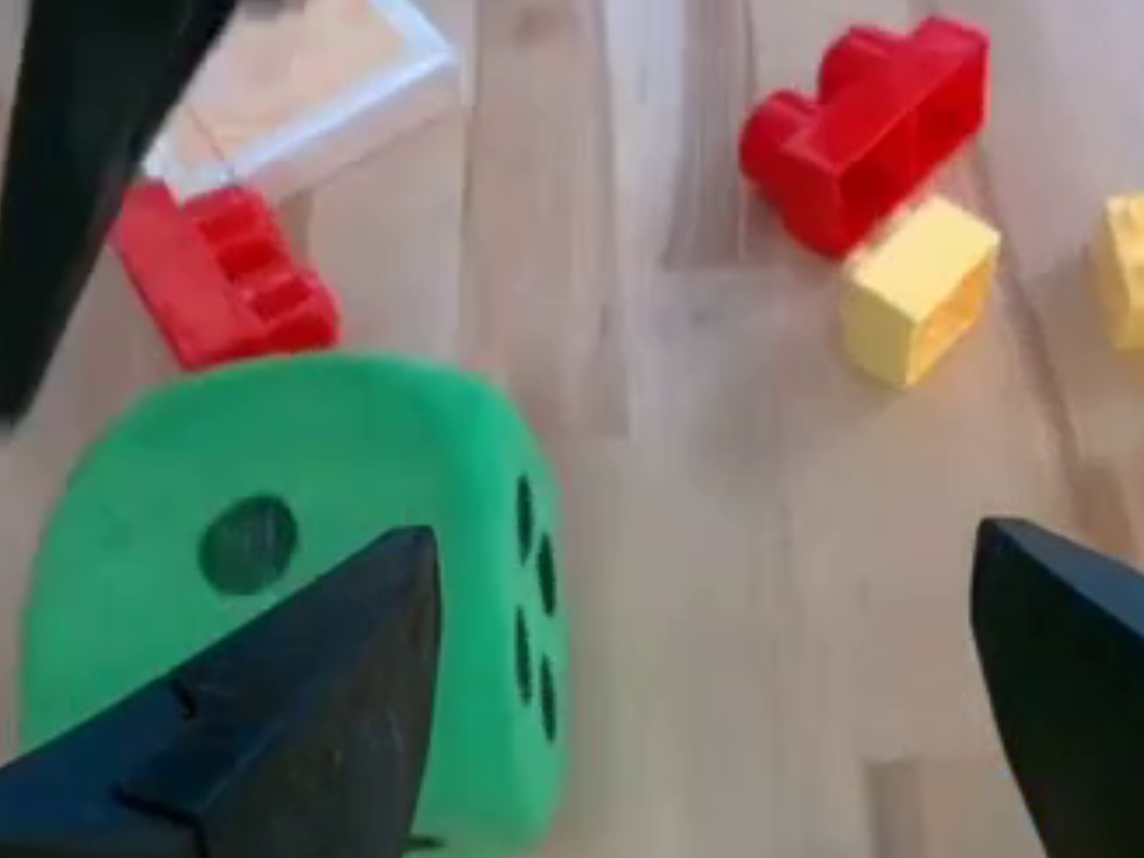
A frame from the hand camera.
depth at the yellow block at column 918, row 274 = 0.256 metres
the yellow block at column 918, row 274 estimated length = 0.044 metres
the green die at column 295, row 453 range from camera = 0.192 metres
